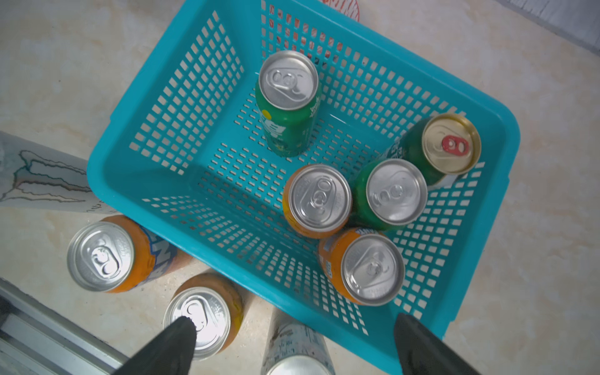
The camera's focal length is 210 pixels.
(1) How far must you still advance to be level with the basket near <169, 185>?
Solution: 16.4 centimetres
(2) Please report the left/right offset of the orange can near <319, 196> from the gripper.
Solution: 1.9 centimetres to the right
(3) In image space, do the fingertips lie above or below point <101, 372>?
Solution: above
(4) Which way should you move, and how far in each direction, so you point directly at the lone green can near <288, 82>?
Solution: 0.9 centimetres to the left, 9.0 centimetres up
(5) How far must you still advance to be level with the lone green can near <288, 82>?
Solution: 15.1 centimetres
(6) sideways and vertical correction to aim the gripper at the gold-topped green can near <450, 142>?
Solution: 13.7 centimetres to the right, 4.5 centimetres up
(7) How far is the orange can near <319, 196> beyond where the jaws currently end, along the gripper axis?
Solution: 9.8 centimetres
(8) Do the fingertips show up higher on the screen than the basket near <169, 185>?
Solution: no
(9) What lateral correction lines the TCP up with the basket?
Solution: 15.1 centimetres to the left
